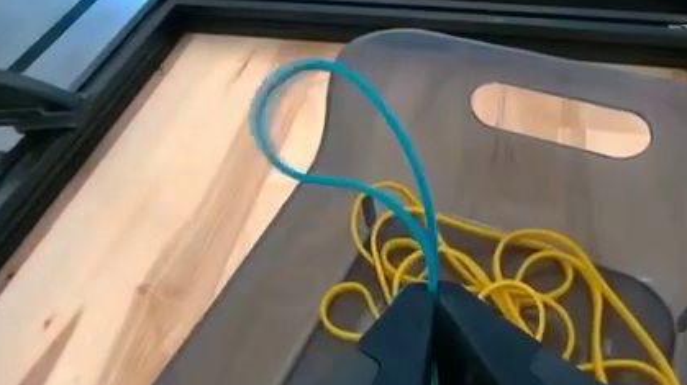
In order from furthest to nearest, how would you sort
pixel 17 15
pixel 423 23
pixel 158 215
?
pixel 17 15 > pixel 423 23 > pixel 158 215

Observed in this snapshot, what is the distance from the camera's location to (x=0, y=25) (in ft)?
7.03

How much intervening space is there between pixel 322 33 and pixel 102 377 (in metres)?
0.21

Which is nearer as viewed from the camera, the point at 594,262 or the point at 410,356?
the point at 410,356

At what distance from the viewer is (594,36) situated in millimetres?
272

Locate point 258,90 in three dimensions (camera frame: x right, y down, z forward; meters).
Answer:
(-0.045, -0.055, 0.295)

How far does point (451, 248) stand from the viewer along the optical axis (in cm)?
19.6

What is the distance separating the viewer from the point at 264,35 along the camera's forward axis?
1.080ft

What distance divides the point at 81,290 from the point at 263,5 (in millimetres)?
190

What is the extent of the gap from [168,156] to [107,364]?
0.11 m

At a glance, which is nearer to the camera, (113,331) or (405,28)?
(113,331)

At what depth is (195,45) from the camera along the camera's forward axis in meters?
0.33

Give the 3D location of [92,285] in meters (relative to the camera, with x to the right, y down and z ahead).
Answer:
(-0.101, 0.038, 0.223)

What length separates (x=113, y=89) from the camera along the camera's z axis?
29.1 centimetres

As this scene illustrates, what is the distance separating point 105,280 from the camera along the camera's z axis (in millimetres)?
224

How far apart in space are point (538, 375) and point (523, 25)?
0.26m

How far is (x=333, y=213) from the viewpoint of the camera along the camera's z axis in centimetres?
22.7
